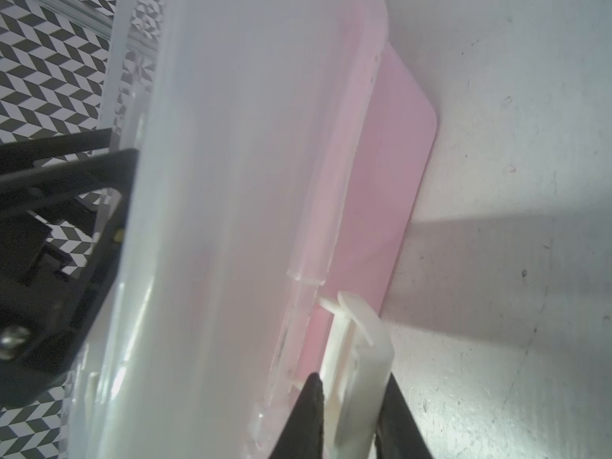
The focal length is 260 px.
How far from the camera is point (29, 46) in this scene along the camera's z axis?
1.773 feet

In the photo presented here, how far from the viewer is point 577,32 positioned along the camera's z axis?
4.14 inches

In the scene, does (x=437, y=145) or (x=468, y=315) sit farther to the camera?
(x=437, y=145)

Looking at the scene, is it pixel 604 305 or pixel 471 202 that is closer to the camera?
pixel 604 305

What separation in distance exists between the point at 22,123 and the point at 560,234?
0.805m

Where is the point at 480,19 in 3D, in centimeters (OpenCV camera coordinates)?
(9.3, -10.4, 13.4)

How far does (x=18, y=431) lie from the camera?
51.8cm

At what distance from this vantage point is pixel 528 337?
0.337ft

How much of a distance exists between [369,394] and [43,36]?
2.684 feet

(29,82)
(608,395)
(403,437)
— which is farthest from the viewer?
(29,82)

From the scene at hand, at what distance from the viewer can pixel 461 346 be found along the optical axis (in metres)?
0.120

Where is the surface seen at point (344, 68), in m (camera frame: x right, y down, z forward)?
(0.011, -0.041, 0.071)

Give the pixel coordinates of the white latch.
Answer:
(360, 355)

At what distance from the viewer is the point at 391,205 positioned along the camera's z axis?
5.51 inches

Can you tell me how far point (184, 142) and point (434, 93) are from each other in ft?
0.477

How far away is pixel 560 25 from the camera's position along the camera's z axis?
0.110 m

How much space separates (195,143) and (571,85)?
14.9 centimetres

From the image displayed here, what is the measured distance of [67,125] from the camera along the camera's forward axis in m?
0.577
